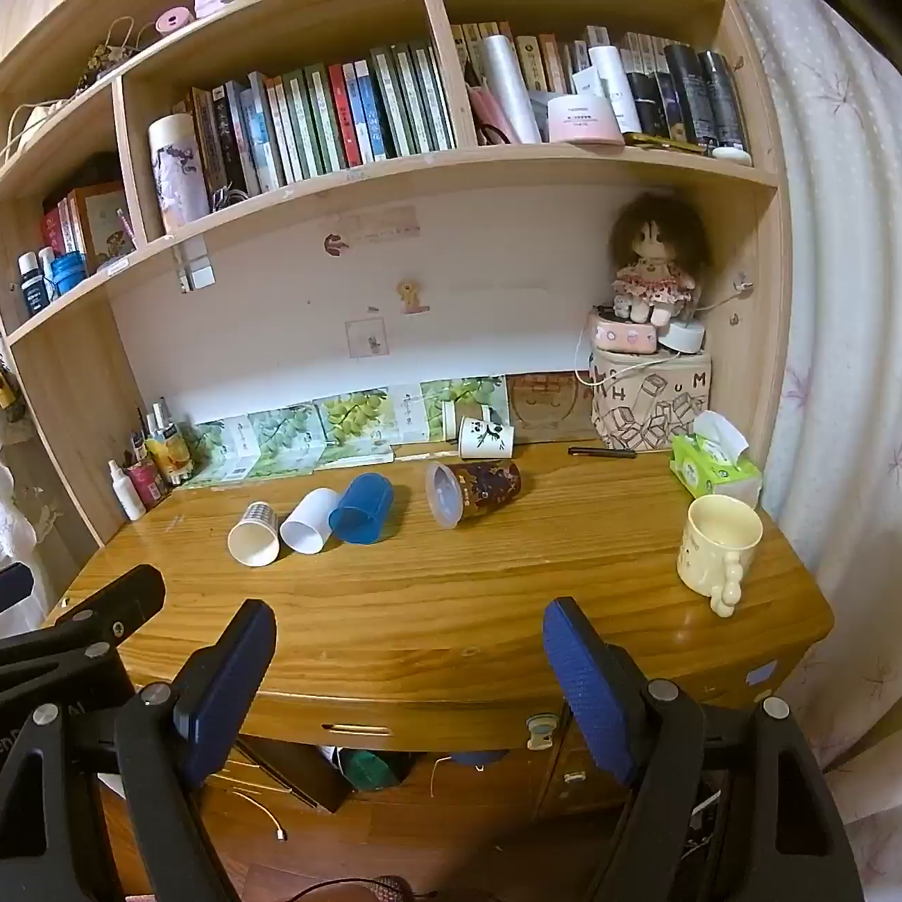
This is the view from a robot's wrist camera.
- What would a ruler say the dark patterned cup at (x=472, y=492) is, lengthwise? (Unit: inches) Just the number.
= 5.0
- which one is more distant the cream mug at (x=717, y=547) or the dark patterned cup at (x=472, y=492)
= dark patterned cup
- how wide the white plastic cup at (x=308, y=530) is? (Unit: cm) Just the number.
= 5.8
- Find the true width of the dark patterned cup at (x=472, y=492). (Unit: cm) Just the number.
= 7.1
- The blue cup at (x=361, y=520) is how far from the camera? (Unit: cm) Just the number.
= 55.7
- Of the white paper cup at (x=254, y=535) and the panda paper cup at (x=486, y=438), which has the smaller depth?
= white paper cup
